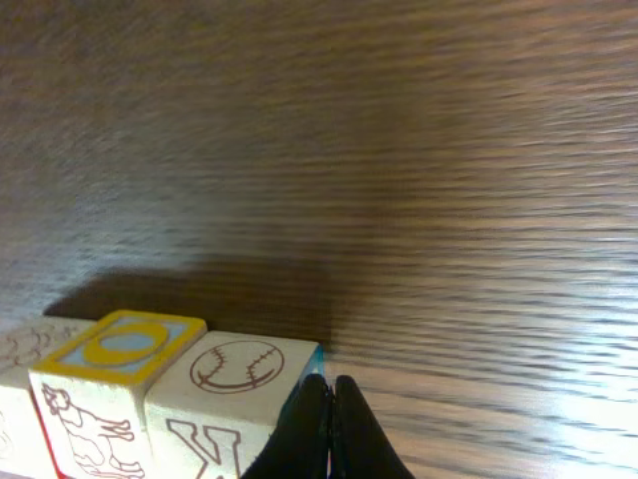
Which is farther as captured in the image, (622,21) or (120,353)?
(120,353)

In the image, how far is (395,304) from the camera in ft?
0.326

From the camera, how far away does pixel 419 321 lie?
0.099 meters

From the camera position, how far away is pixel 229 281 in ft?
0.364

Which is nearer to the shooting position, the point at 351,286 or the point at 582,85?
the point at 582,85

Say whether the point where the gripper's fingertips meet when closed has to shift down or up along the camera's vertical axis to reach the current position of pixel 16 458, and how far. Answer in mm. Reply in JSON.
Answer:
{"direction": "down", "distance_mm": 20}

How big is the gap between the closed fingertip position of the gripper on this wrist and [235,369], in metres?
0.021

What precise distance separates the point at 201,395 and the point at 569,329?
0.078 metres

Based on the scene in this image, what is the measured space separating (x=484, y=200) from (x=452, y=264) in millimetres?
15

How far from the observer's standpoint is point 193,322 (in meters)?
0.115

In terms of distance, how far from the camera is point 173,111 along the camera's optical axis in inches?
3.97

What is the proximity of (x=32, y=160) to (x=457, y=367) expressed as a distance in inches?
4.84

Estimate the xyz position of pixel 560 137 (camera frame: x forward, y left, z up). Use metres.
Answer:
(0.079, -0.045, 0.019)

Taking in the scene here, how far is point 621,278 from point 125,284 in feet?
0.394

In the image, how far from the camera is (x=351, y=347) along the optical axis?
0.106 metres

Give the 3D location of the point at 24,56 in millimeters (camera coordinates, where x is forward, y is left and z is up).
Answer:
(108, 74, 46)

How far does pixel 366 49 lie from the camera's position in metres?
0.084

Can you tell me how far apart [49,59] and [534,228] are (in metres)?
0.119

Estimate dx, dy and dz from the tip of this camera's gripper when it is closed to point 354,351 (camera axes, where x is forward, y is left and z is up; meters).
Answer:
(0.012, -0.007, 0.007)

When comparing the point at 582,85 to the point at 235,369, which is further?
the point at 235,369

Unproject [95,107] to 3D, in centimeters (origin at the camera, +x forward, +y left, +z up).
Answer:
(10.7, 5.5, 3.3)

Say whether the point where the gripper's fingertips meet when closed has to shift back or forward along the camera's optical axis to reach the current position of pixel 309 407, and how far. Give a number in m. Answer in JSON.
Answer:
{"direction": "back", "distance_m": 0.019}

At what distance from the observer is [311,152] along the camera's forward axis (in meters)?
0.094

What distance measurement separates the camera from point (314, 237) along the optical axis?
0.329ft
